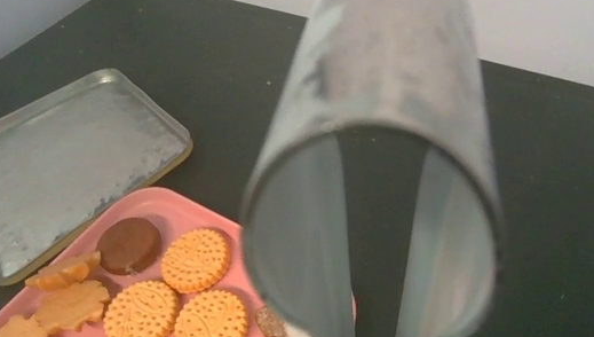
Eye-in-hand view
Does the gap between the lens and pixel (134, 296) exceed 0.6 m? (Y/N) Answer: N
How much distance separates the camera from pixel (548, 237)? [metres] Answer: It's 0.33 m away.
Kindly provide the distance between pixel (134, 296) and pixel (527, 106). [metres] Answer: Best guess: 0.35 m.
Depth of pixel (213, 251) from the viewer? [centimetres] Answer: Close to 37 cm.
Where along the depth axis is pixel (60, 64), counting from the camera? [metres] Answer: Roughly 0.59 m from the viewpoint.
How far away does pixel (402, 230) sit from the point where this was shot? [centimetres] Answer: 36 cm or so.
